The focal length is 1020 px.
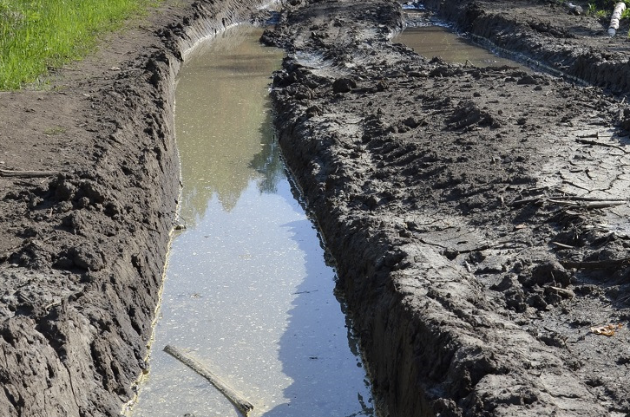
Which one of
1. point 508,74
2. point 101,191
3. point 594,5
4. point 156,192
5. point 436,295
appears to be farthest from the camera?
point 594,5

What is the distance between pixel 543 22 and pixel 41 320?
15.2 metres

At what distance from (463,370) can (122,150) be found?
5.37m

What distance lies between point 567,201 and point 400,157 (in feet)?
7.81

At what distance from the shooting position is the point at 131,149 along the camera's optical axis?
9948mm

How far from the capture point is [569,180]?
27.3 feet

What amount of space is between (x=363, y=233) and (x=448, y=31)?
1563 centimetres

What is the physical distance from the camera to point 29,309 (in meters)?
5.80

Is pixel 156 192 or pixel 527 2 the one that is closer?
pixel 156 192

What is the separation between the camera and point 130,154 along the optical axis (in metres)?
9.78

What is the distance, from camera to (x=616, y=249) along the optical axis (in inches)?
258

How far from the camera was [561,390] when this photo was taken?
4919mm

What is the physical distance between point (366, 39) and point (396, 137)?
8.89 m

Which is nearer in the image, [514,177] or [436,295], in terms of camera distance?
[436,295]

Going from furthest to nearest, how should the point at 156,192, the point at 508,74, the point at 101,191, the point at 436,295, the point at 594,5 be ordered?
the point at 594,5 > the point at 508,74 > the point at 156,192 > the point at 101,191 > the point at 436,295

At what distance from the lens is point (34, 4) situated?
51.8 feet

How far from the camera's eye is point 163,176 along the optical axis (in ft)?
34.4

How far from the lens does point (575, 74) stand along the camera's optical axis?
15.4 meters

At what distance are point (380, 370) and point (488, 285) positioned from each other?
2.83 ft

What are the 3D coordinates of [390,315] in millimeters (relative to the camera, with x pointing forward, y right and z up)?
(6442, 477, -656)

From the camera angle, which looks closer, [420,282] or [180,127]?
[420,282]

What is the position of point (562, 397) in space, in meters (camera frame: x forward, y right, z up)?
(4.85, 1.18, -0.89)

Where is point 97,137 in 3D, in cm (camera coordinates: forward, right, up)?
(979, -198, 68)
